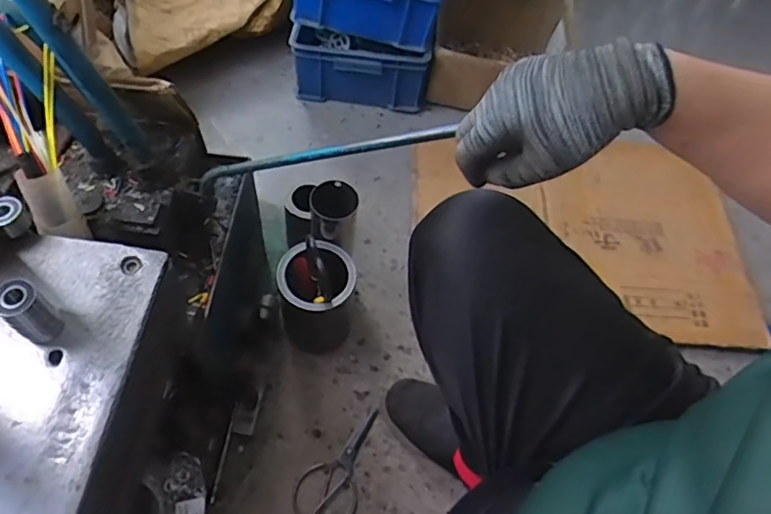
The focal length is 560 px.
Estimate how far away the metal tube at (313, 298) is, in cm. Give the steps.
Edges: (315, 239), (315, 354)
Actual span: about 18.7 cm
Span in the image = 354 - 239 = 115 px
Distance from the camera = focal length * actual span / span in the image = 560 * 18.7 / 115 = 91.1 cm
